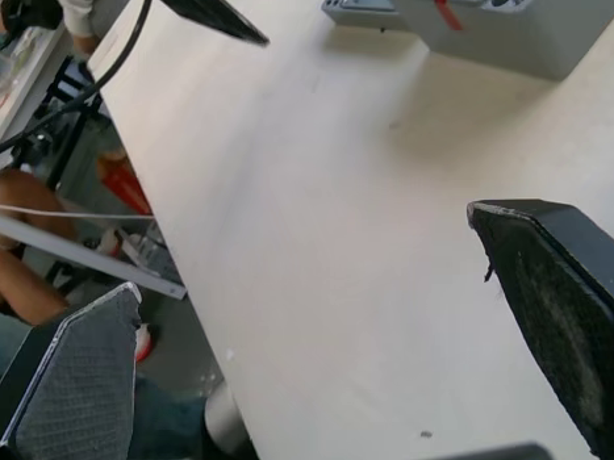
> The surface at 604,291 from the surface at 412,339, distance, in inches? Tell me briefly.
That's roughly 4.9 inches.
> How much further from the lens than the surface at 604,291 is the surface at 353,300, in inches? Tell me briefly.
About 5.8 inches further away.
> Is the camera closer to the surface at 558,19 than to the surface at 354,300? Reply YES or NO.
YES
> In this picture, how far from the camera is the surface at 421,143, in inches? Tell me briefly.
8.7 inches, roughly.
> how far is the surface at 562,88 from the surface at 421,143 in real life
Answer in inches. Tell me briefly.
Estimated: 2.2 inches.
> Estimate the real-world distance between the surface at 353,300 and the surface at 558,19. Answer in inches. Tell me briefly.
I'd say 4.9 inches.
